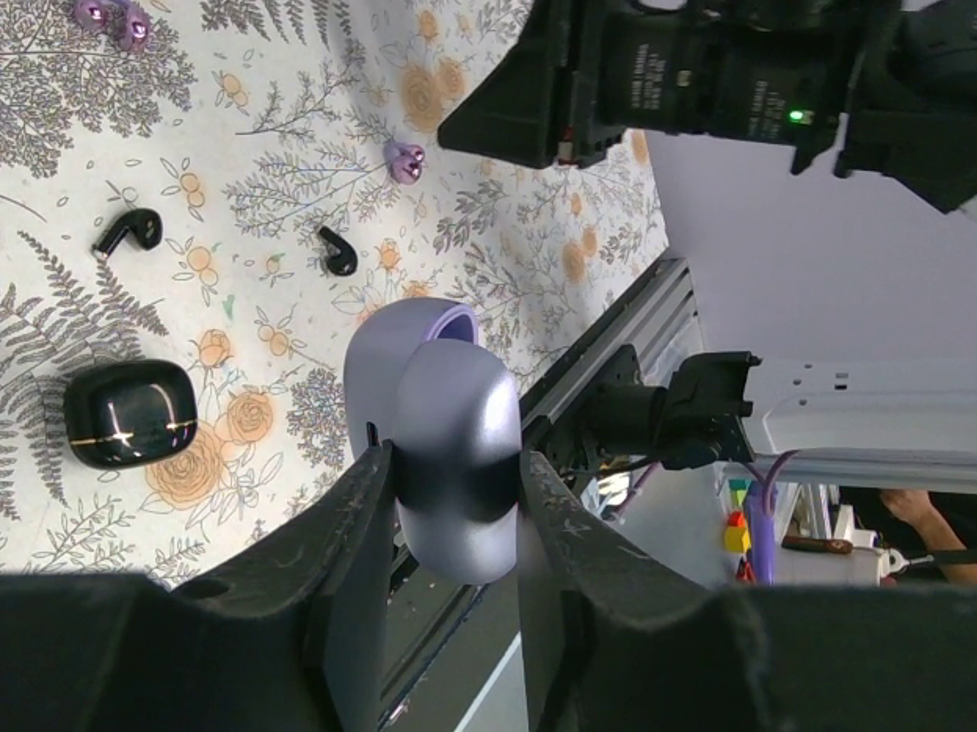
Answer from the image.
Query: 0.07 m: is the black charging case wider than that? Write 1 for yes and 0 for no.
Result: 0
Query: The tiny black rounded earbud at column 143, row 223 and the purple clip-style earbud at column 406, row 155: which is further from the camera?
Result: The purple clip-style earbud
Query: Please report the distance between the lens and the black charging case.
Result: Roughly 0.277 m
